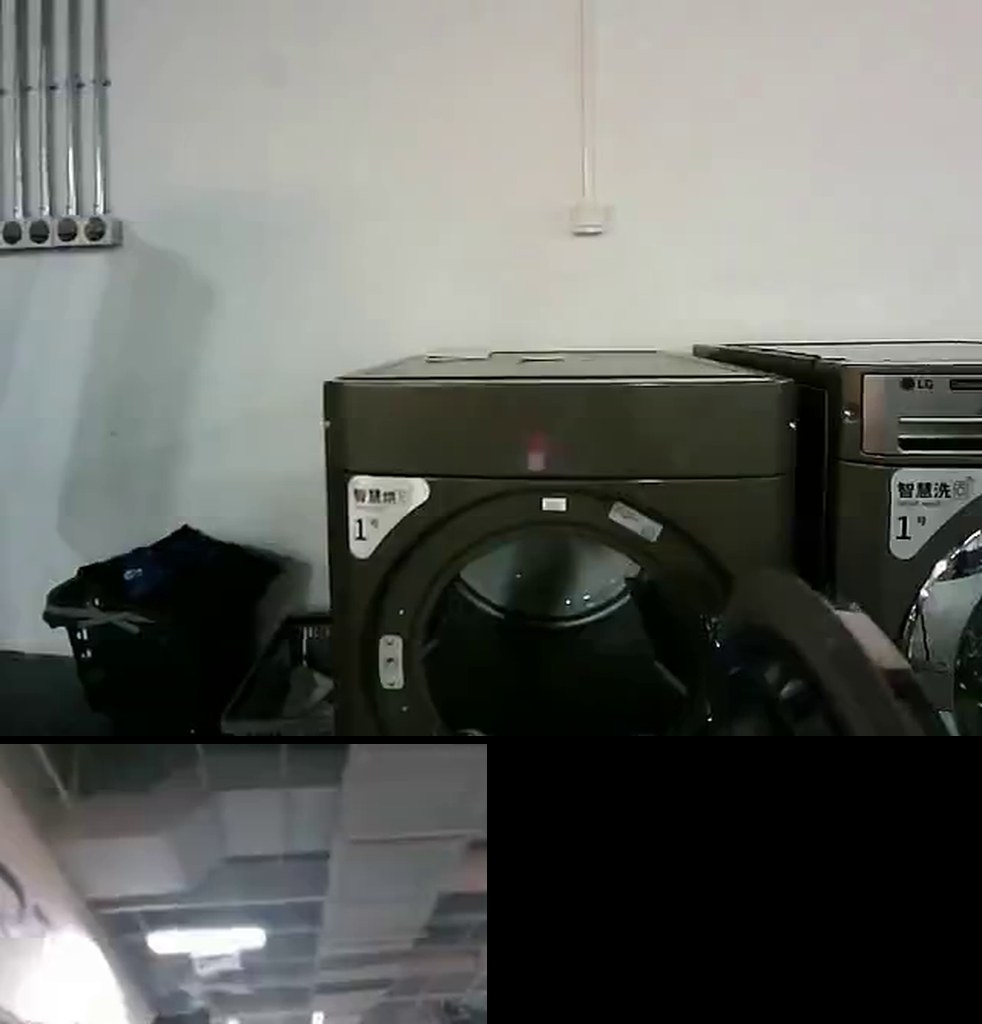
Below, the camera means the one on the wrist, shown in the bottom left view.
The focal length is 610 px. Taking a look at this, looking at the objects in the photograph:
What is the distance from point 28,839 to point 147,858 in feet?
3.379

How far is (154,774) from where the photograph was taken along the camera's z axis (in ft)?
18.148

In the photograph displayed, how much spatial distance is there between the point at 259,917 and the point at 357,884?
1.895 meters

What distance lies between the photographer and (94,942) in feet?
21.571

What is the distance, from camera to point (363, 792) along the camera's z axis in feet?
13.755

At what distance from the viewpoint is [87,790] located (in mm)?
5611

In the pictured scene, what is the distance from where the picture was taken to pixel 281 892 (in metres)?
6.486

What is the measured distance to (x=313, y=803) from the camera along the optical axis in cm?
537.9

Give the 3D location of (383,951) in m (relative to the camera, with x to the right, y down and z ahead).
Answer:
(1.717, 0.824, 7.275)

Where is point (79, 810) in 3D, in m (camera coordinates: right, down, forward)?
(-1.415, -0.640, 5.454)

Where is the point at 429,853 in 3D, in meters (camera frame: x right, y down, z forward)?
(1.560, -0.259, 4.950)

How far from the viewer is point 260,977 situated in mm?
8289

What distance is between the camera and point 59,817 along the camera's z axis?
545.1 cm

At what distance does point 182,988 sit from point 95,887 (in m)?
2.778

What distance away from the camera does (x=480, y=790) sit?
13.316ft

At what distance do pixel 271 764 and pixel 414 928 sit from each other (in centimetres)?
245.8

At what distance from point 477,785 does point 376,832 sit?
3.015ft

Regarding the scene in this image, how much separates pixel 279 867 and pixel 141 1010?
2.978 m

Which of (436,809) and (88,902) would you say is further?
(88,902)
